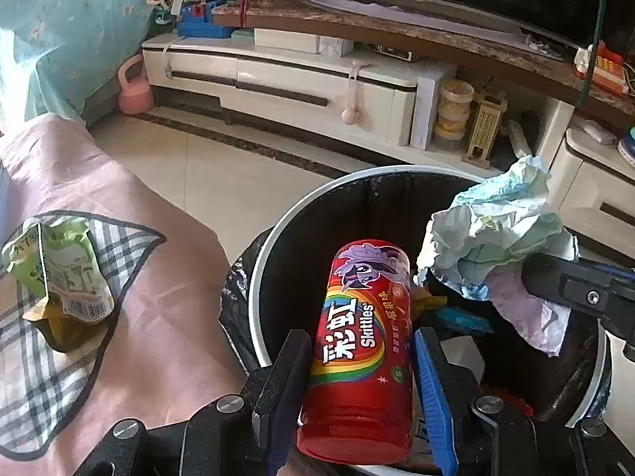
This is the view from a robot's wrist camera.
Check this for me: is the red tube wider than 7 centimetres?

No

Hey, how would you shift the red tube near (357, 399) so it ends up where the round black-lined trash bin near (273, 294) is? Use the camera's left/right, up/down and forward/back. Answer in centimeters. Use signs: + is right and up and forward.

-4.5, +1.8, +9.5

